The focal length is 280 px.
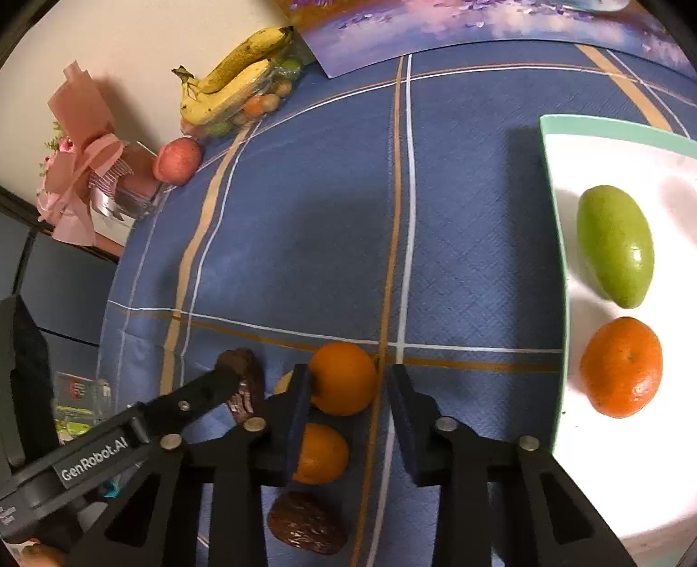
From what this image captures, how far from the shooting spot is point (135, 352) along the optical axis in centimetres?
29.1

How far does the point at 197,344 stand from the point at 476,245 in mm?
229

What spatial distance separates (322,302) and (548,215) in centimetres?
13.9

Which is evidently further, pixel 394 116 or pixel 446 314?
pixel 394 116

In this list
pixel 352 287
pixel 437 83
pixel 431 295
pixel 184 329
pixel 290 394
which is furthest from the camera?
pixel 184 329

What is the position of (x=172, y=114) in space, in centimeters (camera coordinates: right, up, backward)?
(-34.9, 34.7, -40.3)

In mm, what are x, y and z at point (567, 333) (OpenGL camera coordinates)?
(78, -16, -75)

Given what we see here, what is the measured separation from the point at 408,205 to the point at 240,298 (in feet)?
0.457

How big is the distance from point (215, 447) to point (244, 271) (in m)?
0.166

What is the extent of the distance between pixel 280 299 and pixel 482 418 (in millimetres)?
142

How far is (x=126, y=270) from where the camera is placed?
42.2cm

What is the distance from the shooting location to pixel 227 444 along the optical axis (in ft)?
0.208

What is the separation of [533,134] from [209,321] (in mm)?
283

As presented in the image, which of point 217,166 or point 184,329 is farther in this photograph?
point 217,166

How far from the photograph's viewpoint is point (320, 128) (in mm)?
231

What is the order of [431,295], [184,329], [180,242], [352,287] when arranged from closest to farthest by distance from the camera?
1. [431,295]
2. [352,287]
3. [184,329]
4. [180,242]

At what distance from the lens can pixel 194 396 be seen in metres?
0.115

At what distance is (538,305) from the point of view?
0.356 ft

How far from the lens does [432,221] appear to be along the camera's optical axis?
0.489 ft

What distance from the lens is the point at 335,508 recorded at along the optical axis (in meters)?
0.118

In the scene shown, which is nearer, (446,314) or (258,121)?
(446,314)

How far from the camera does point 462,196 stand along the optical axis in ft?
0.472

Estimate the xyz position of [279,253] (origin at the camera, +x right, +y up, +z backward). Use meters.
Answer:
(-0.050, 0.022, -0.198)
